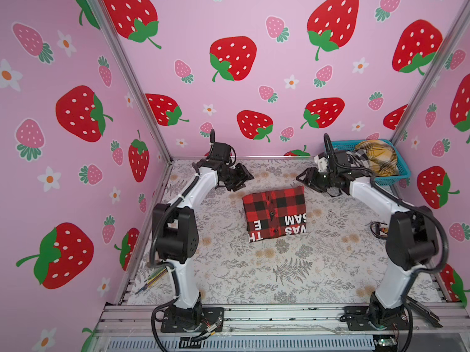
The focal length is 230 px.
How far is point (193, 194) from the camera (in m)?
0.578
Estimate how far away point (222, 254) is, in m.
0.903
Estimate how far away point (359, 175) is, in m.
0.676
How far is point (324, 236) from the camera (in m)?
0.947
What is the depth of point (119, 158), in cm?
85.9
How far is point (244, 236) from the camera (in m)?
0.950
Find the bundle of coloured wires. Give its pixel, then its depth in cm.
(154, 280), 82.8 cm
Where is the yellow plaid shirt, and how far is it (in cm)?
(381, 156), 109.6 cm
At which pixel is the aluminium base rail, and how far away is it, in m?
(130, 321), 0.766 m
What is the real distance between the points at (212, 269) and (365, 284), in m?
0.571
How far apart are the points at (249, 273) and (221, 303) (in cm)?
14.1
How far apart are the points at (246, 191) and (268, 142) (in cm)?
29.4
